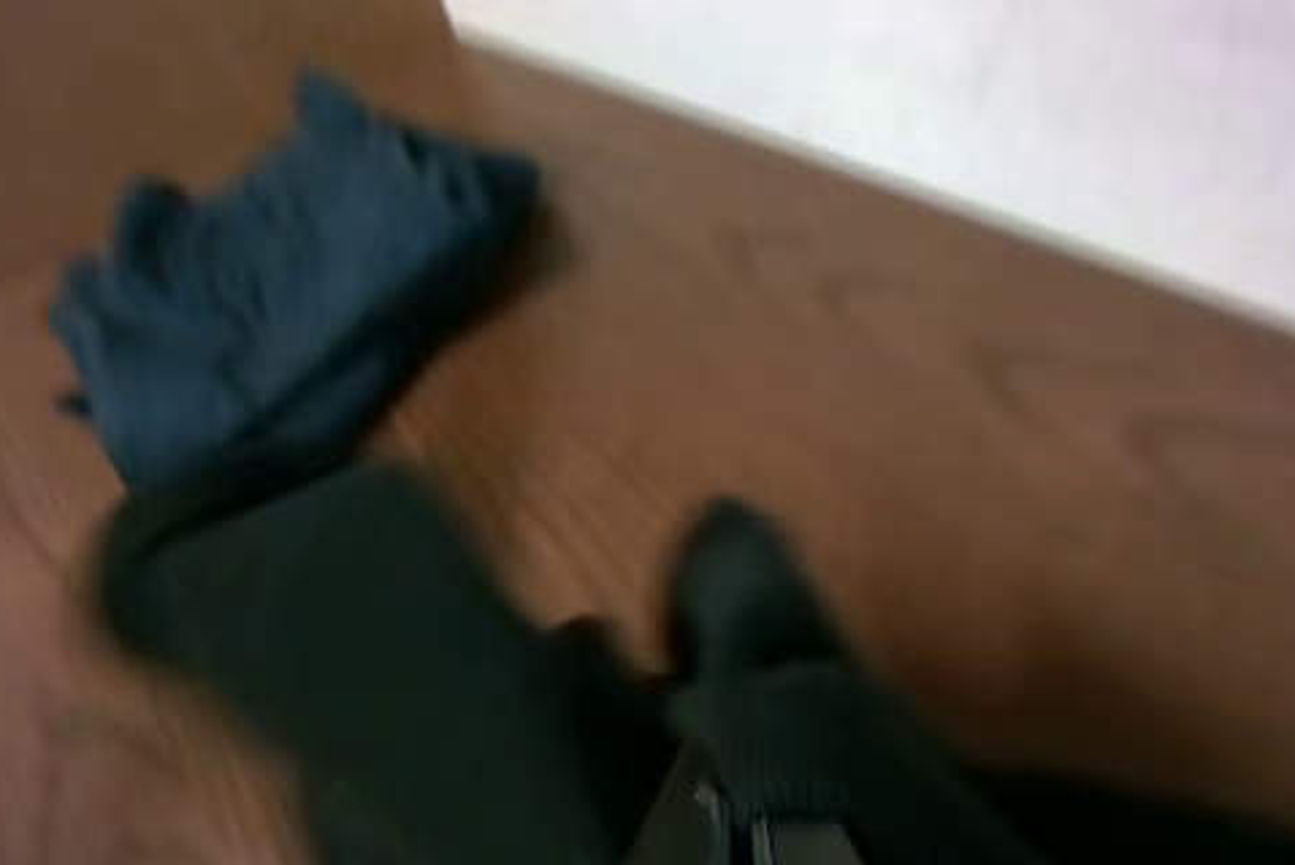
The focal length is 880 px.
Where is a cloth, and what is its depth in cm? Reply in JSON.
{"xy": [269, 299], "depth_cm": 57.2}
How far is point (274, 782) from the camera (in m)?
0.40
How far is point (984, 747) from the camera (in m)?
0.35
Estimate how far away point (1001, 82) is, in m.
0.48
